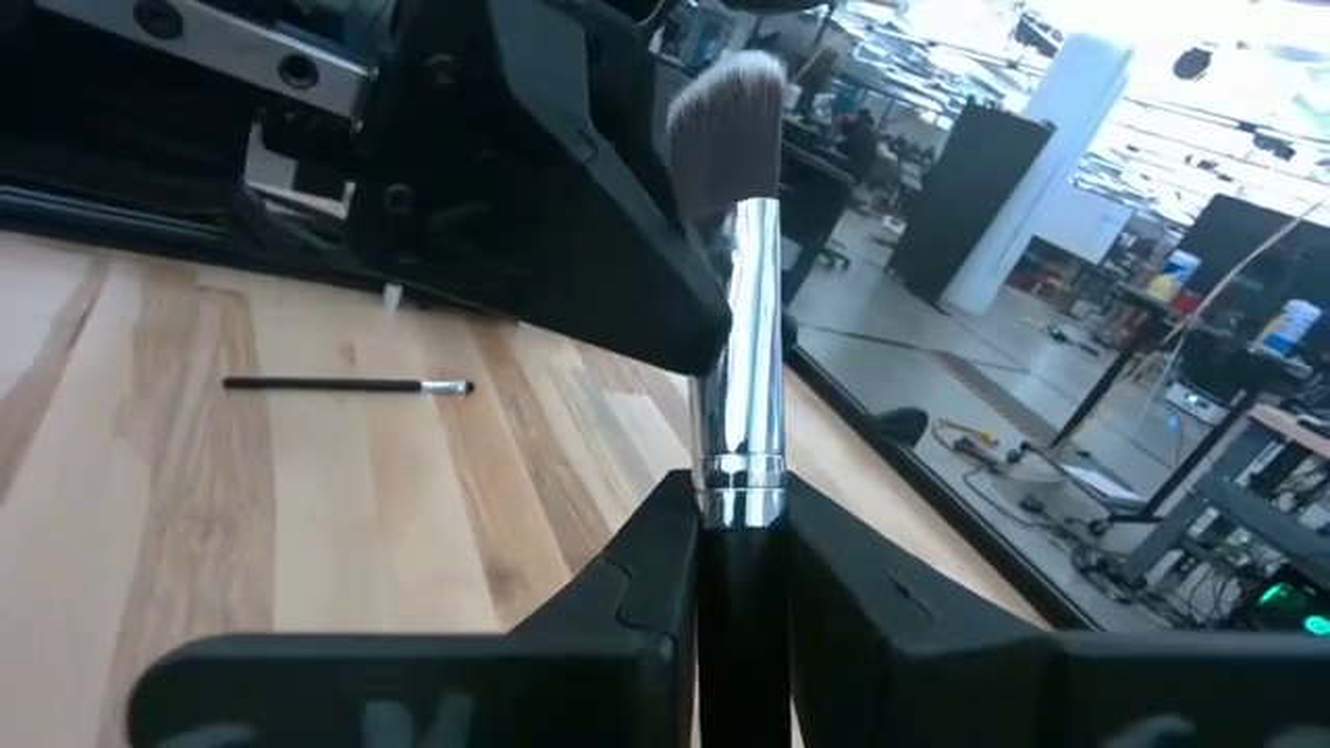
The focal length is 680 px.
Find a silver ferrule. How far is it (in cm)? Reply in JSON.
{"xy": [736, 393], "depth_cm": 9.7}
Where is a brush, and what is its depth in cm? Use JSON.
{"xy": [722, 121], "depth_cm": 10.4}
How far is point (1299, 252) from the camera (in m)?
2.700
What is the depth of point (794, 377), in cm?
72.8
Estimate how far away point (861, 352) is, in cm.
417.4
